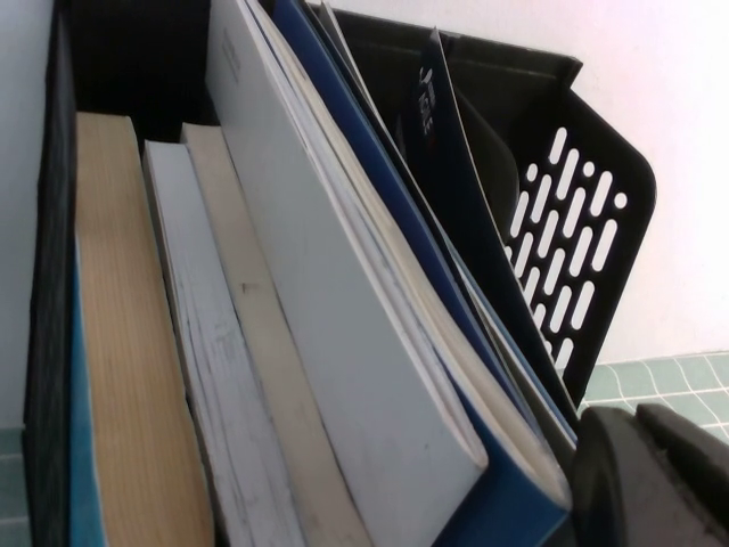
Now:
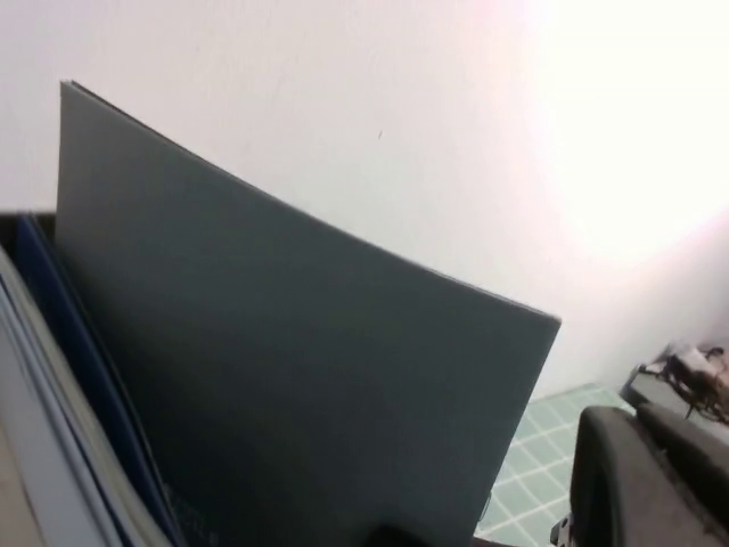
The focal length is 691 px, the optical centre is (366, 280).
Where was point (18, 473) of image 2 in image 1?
[265, 288]
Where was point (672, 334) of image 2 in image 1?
out of view
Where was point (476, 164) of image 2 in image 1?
out of view
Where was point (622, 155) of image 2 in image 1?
out of view
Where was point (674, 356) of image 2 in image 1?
out of view
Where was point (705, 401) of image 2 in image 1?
out of view
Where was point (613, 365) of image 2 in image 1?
out of view
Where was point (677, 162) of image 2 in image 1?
out of view
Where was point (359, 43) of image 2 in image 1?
out of view
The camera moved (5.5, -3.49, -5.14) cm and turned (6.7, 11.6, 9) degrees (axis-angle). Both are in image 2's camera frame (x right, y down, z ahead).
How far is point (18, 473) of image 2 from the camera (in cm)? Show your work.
In image 1: (265, 288)
Lens distortion: small
Without the rotation = (265, 288) rotated by (-6.7, -11.6, -9) degrees = (124, 400)
Disparity in x = 124 - 18 = 106 px
Pixels from centre = 124 - 366 = -242 px
Depth = (focal length · move right - pixels from centre · move ahead) / disparity = (691 · 5.5 - (-242) · (-5.14)) / 106 = (3800.5 - 1243.88) / 106 = 2556.62 / 106 = 24.1 cm
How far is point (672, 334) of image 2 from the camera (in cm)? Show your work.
In image 1: out of view, so can't triangulate
Depth by eye ≈ 124.7 cm
